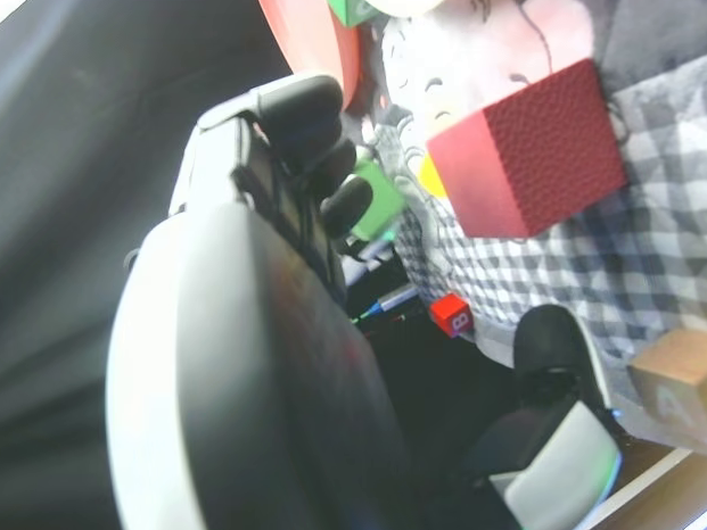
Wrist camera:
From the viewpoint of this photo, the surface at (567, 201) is 152 millimeters away.
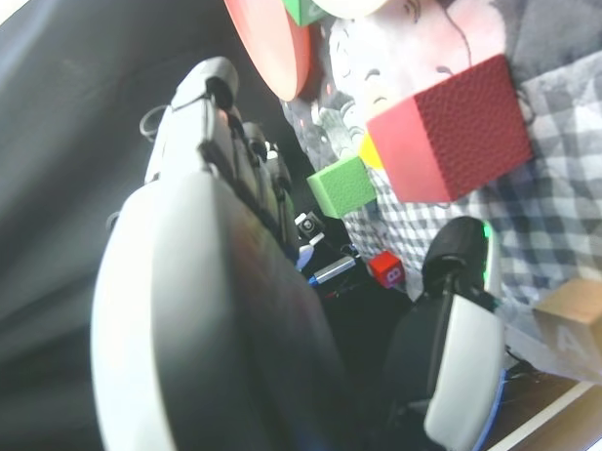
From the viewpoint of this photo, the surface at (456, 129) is 153 millimeters away.
